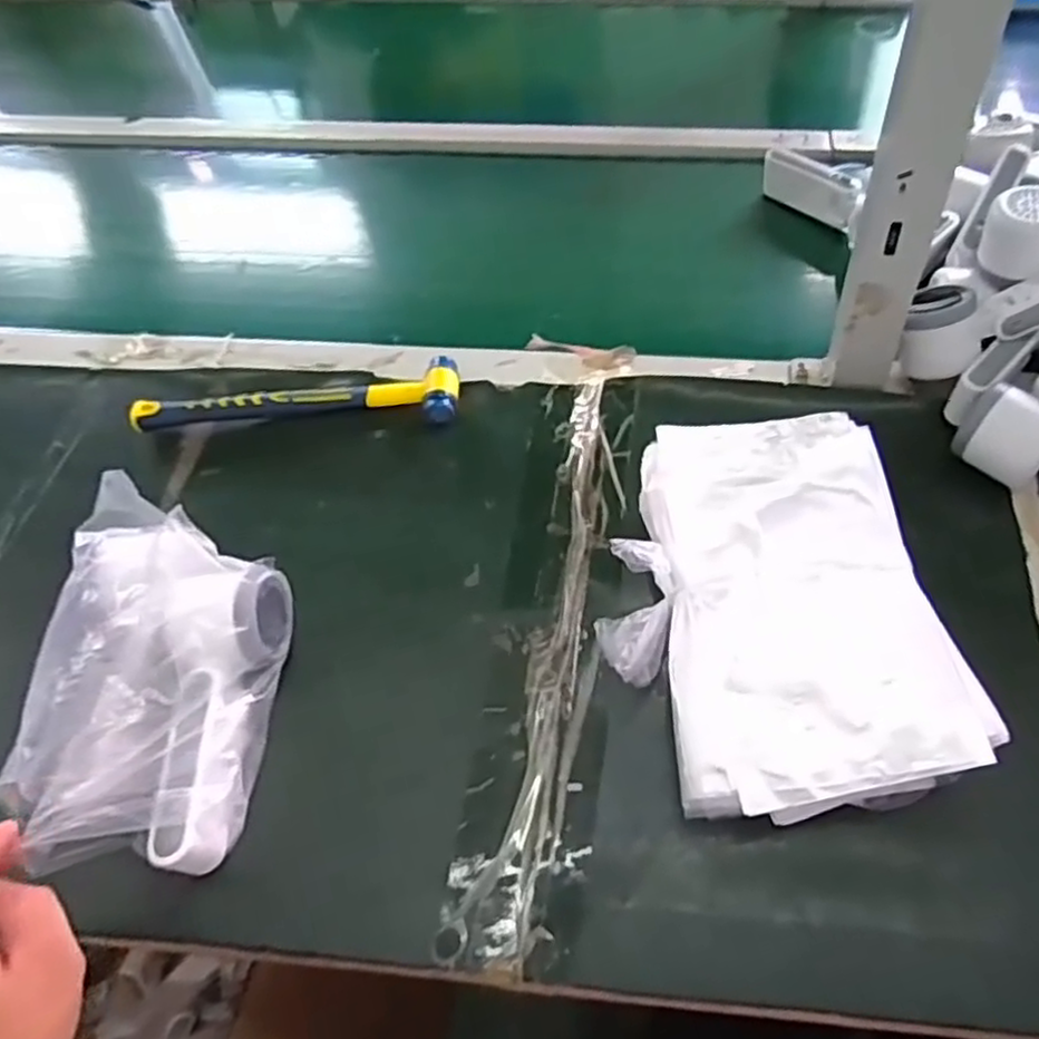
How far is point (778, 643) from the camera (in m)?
0.433
